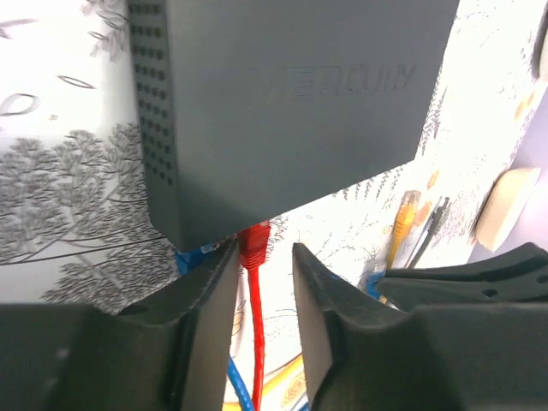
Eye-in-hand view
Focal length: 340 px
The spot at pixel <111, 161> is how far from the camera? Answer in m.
0.11m

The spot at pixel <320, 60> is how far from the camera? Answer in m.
0.11m

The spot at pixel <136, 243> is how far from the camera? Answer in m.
0.12m

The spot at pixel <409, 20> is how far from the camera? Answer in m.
0.14m

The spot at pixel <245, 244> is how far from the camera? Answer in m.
0.14m

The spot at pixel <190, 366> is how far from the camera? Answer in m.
0.06m

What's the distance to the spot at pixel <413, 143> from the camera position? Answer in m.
0.19m

